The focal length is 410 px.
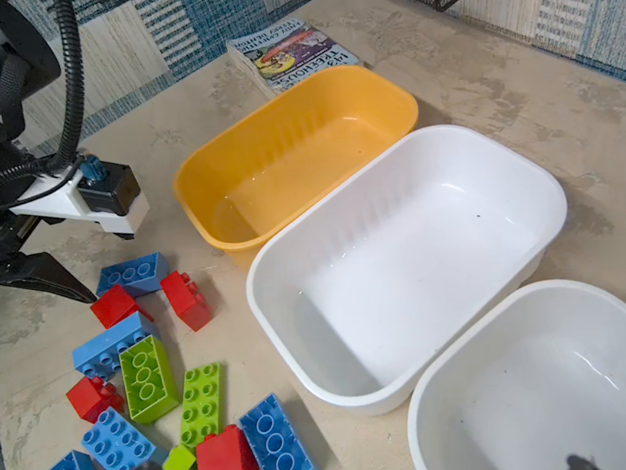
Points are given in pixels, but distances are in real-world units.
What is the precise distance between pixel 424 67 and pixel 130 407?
19.73 inches

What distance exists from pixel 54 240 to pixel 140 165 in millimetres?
135

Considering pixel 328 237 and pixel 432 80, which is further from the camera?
pixel 432 80

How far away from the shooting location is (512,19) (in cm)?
55.3

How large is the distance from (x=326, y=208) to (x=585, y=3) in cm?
40.4

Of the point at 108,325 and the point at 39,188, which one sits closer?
the point at 39,188

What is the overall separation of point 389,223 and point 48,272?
11.98 inches

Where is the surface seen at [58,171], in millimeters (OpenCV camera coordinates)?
(-187, -44, 337)

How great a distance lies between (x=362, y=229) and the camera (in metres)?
0.397

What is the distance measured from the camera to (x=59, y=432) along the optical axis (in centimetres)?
38.5

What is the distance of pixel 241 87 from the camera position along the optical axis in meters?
0.648

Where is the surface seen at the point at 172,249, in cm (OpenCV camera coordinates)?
(-15.2, 1.7, 48.0)

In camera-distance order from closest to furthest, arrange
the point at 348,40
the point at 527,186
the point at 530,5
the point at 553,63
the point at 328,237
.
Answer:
the point at 527,186
the point at 328,237
the point at 553,63
the point at 530,5
the point at 348,40

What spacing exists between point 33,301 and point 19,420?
13.3 centimetres

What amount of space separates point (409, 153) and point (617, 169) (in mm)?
205

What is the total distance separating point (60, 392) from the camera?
0.410 metres

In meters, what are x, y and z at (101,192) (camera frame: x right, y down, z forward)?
(-0.156, -0.029, 0.335)

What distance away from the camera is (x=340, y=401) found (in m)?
0.253

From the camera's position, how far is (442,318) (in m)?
0.331

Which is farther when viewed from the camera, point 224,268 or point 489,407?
point 224,268

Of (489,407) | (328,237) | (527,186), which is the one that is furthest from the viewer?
(328,237)

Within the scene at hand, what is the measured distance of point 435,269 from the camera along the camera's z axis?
0.361 meters

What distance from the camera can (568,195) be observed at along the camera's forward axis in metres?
0.367
